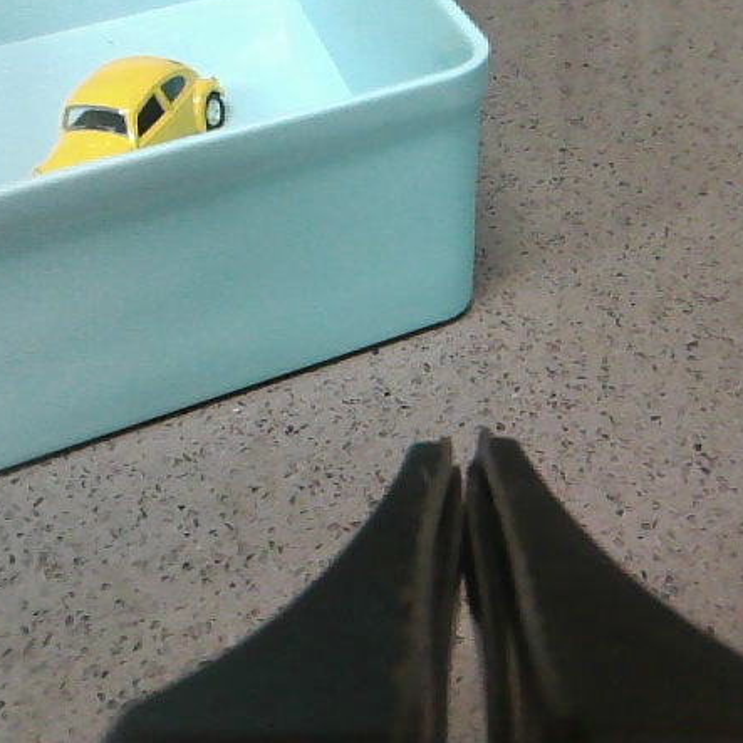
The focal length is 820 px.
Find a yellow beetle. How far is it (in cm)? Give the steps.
Position in the image: (128, 108)
Endpoints: (61, 122), (218, 80)
Size in the image = √((218 - 61)² + (122 - 80)²) = 163 px
True size ≈ 7.0 cm
Depth = focal length · true size / size in the image = 820 · 7.0 / 163 = 35.2 cm
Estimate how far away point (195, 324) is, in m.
0.25
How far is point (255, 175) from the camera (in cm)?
21.7
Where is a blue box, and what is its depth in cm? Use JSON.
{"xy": [260, 257], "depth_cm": 23.8}
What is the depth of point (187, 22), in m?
0.46
